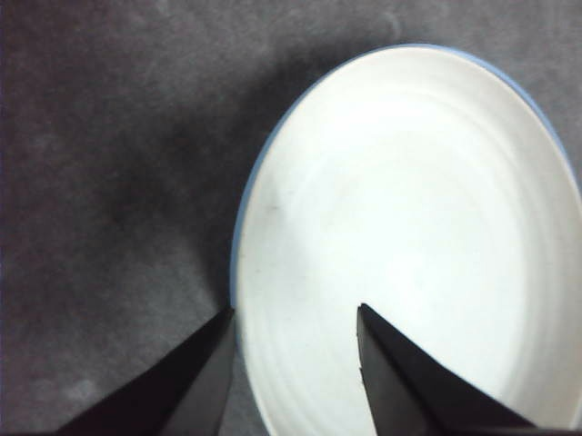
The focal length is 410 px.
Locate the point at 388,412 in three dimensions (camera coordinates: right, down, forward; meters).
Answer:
(0.020, 0.044, 0.093)

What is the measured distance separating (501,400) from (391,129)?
0.503 ft

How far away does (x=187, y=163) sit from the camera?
0.170 m

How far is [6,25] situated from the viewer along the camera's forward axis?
145 mm

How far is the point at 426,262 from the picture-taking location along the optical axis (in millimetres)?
208

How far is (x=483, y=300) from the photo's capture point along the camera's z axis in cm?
22.3

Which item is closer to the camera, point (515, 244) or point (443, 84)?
point (443, 84)

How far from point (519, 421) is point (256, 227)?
0.361 ft

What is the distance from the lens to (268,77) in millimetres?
185

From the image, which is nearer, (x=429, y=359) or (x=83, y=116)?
(x=429, y=359)

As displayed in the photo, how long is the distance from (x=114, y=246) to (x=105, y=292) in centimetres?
1.8

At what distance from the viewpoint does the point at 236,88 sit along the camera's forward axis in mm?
179

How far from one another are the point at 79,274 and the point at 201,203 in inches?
2.05

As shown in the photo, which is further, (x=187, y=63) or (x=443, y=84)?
(x=443, y=84)

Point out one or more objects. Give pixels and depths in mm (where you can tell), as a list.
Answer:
- white plate (409, 235): 204 mm
- blue plate (238, 235)

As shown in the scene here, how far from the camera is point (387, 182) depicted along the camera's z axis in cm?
19.9

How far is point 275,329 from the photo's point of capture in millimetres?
165

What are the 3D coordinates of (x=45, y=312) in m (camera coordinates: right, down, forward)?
(-0.090, 0.034, 0.148)
